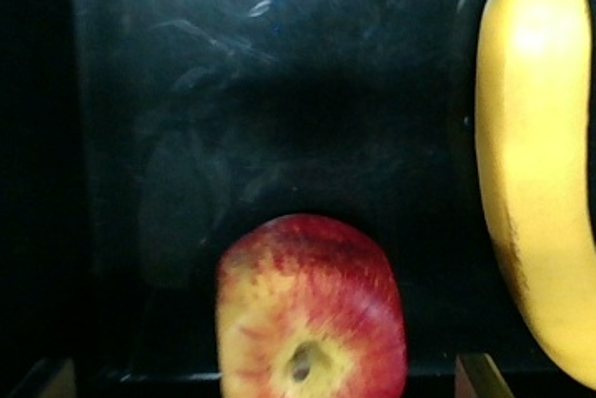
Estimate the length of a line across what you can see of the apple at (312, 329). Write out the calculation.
True span ≈ 5.9 cm
Edge pixels: (217, 338), (403, 321)
Apparent span = √((403 - 217)² + (338 - 321)²) = 187 px
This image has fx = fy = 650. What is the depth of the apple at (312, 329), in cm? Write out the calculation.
Depth = focal length × true span / apparent span = 650 × 5.9 / 187 = 20.5 cm
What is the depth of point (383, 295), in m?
0.205
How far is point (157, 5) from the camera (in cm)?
23.7
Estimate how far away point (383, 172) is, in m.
0.256
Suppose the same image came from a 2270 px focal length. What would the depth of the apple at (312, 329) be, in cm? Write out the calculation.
Depth = focal length × true span / apparent span = 2270 × 5.9 / 187 = 71.6 cm
